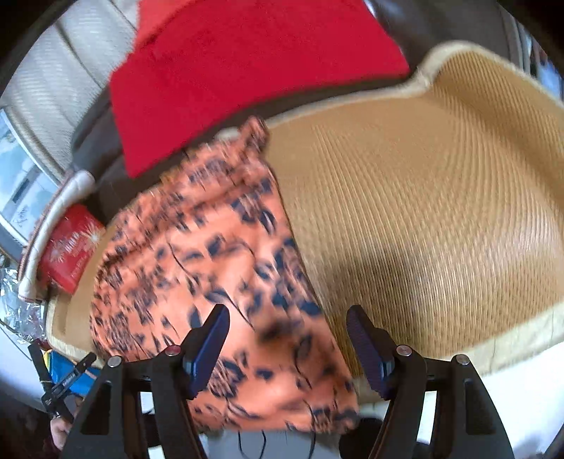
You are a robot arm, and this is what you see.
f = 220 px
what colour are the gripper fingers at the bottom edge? the gripper fingers are black.
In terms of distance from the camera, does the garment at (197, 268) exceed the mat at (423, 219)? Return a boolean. true
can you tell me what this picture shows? a black two-fingered gripper is in front of an orange cloth with a dark floral print, lying on a tan woven cover with a plain red cloth behind it and a red printed packet off to the left.
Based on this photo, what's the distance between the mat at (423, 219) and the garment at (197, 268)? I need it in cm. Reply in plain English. I get 23.7 centimeters.
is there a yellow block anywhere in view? no, there's no yellow block in view.
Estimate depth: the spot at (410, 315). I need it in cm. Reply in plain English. That's 14.2 centimeters.
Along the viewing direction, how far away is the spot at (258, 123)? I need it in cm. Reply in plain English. 32.4 centimeters, roughly.
